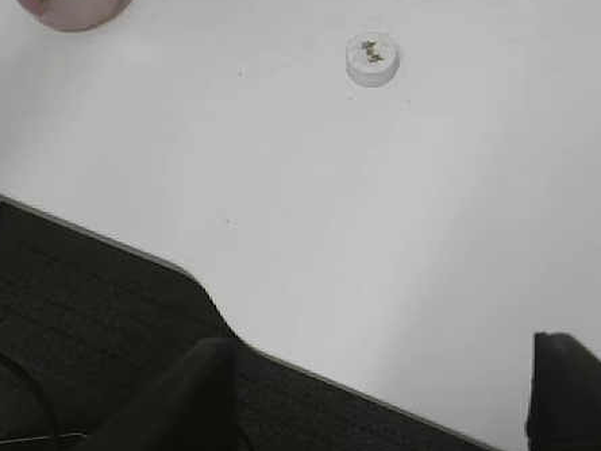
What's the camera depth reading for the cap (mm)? 371 millimetres
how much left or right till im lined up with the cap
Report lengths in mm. 2 millimetres left
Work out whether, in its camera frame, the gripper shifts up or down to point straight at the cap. up
